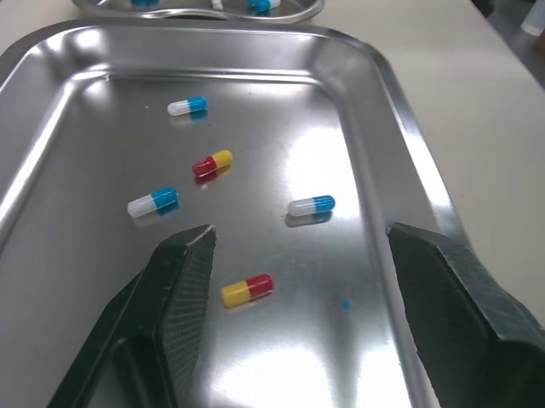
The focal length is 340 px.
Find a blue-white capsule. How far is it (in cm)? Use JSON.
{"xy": [324, 203], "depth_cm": 14.8}
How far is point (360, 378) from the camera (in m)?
0.110
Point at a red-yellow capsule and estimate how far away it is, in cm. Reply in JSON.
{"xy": [241, 292], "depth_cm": 12.2}
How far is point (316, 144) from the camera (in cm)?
17.7
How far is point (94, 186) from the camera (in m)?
0.151
